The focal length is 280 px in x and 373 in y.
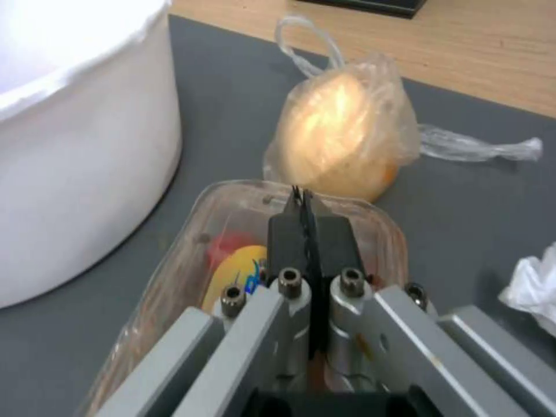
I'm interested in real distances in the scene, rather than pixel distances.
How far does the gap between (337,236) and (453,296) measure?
81 mm

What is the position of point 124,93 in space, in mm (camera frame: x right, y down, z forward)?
(-85, -47, 154)

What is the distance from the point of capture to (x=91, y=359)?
0.466 feet

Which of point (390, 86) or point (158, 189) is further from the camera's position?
point (158, 189)

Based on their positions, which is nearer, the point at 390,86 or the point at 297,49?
the point at 390,86

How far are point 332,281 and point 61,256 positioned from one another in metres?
0.157

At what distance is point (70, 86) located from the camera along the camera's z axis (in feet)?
0.413

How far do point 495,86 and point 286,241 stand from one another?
269 mm

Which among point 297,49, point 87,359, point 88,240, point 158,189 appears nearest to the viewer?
point 87,359

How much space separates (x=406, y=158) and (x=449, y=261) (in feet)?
0.165

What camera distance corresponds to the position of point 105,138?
0.504 ft

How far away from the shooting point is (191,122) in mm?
270

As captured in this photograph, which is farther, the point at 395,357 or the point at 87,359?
the point at 87,359

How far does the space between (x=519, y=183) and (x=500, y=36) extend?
21.2 cm

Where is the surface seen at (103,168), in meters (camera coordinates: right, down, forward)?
(-0.100, -0.017, 0.159)

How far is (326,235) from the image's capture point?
0.361 feet

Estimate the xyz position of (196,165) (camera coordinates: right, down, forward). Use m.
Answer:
(-0.068, -0.027, 0.230)

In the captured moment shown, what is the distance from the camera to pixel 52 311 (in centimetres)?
15.9

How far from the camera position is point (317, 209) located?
0.408 feet

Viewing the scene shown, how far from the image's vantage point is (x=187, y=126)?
26.7cm

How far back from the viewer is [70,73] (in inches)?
4.85

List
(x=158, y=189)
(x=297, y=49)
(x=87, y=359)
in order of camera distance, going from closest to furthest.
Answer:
(x=87, y=359), (x=158, y=189), (x=297, y=49)

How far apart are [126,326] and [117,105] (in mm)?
89
